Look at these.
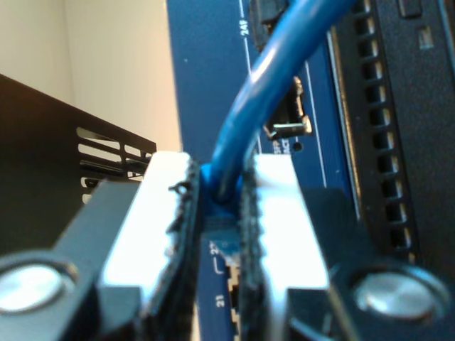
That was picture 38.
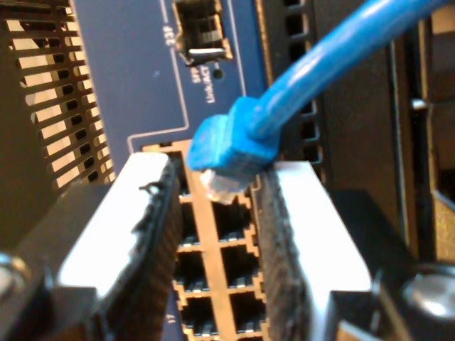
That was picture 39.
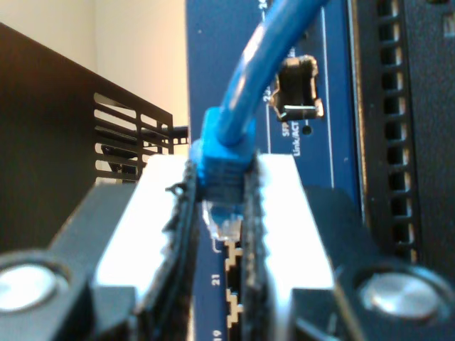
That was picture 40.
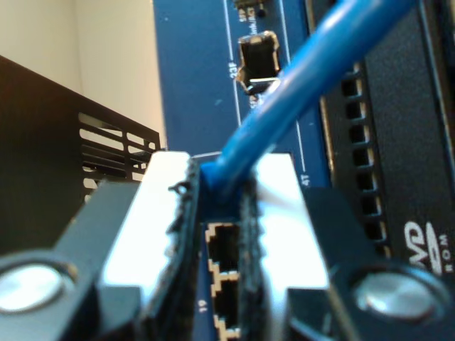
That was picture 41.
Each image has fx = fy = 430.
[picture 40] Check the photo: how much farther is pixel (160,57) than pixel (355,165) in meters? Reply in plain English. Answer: The range offset of pixel (160,57) beyond pixel (355,165) is 2.127 metres.
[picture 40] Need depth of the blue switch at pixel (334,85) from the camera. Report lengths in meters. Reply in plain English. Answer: The camera sees the blue switch at pixel (334,85) at a depth of 0.111 metres.
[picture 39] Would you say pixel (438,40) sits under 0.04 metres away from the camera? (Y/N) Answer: N
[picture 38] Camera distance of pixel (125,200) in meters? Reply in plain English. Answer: The estimated depth of pixel (125,200) from the camera is 0.083 metres.
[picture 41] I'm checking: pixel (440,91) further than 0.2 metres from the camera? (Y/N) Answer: N
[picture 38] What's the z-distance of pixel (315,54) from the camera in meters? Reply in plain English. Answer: From the lens, pixel (315,54) is about 0.117 metres away.
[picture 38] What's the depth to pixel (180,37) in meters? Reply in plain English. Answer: The range from the camera to pixel (180,37) is 0.125 metres.
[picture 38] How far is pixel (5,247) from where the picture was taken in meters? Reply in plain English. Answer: Pixel (5,247) is at a depth of 0.265 metres.
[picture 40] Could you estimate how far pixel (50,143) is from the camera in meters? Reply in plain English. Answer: The camera's distance to pixel (50,143) comes out to 0.308 metres.
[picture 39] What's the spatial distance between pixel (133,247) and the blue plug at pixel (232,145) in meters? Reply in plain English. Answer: Pixel (133,247) and the blue plug at pixel (232,145) sit about 0.030 metres from each other.
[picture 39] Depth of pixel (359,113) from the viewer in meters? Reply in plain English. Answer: From the lens, pixel (359,113) is about 0.094 metres away.
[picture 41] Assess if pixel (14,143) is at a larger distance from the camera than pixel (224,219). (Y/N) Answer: Y
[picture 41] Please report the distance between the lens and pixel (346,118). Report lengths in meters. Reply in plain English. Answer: The camera's distance to pixel (346,118) comes out to 0.103 metres.
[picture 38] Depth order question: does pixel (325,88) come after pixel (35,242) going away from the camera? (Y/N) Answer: N
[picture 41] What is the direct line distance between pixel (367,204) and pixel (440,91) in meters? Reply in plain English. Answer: The vector from pixel (367,204) to pixel (440,91) has a length of 0.030 metres.
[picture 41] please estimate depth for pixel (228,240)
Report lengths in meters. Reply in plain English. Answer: Along the camera's viewing axis, pixel (228,240) is 0.118 metres out.
